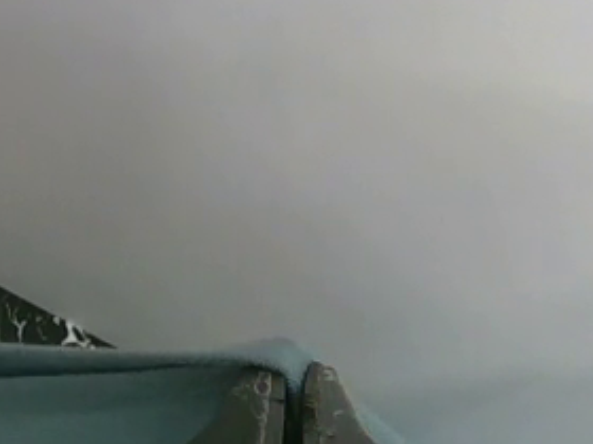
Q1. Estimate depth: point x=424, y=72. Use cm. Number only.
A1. 54.5

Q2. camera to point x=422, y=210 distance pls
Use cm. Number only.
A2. 64.0

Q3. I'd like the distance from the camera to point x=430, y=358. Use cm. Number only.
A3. 78.9

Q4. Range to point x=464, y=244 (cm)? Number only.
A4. 66.7

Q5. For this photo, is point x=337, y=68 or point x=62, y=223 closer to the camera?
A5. point x=337, y=68

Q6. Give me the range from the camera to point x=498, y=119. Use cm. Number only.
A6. 57.0

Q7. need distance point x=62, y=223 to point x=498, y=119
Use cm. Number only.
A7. 34.8

